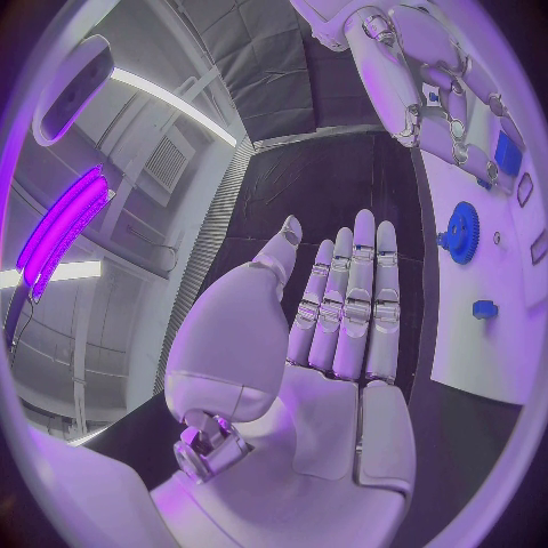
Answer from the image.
- Is the point at (298, 147) nearer than 20 inches to the camera or not? Reply YES or NO.
- NO.
- What is the distance between the camera and the point at (325, 126)? A rough figure will do.
- Close to 40 inches.
- For my depth test, please say which of the point at (408, 337) and the point at (262, 160) is the farther object.
- The point at (262, 160) is further.
- Can you tell how far the point at (297, 150) is from the camera? A rough figure will do.
- About 42 inches.
- Range to the point at (351, 220)? A rough figure will do.
- It's 29 inches away.
- How far off is the point at (356, 112) from whoever took this picture? A rough figure will do.
- I'd estimate 33 inches.
